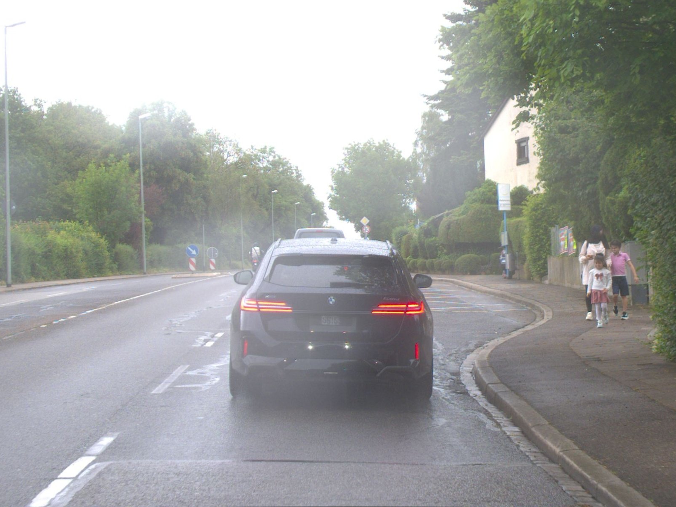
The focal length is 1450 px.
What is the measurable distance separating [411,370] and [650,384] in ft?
9.43

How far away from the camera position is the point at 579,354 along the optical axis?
1754cm

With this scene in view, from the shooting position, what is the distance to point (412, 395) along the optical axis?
1258cm

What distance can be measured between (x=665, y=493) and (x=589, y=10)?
264 inches

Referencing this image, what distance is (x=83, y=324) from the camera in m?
26.1

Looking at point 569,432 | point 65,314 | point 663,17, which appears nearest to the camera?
point 569,432

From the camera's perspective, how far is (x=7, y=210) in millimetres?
61704

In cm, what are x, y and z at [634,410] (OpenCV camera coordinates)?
(247, 130, 1206)

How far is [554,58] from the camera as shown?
1504 cm

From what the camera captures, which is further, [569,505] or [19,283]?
[19,283]

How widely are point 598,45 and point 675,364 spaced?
11.3 feet

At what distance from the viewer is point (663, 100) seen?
1518 centimetres

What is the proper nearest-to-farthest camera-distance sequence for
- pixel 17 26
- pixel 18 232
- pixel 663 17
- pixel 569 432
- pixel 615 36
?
pixel 569 432, pixel 615 36, pixel 663 17, pixel 17 26, pixel 18 232

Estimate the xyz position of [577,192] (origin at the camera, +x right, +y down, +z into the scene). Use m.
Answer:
(6.33, -1.59, 38.23)

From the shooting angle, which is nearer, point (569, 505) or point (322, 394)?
point (569, 505)

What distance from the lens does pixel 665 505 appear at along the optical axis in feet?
26.0

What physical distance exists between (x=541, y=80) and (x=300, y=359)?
228 inches

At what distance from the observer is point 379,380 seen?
1227 centimetres

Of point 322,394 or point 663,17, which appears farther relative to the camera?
point 663,17

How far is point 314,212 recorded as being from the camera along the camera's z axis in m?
12.3

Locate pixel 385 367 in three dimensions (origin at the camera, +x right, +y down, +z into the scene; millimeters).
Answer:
(404, 955, 12244)

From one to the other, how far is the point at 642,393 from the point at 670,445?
121 inches

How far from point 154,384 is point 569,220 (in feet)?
101
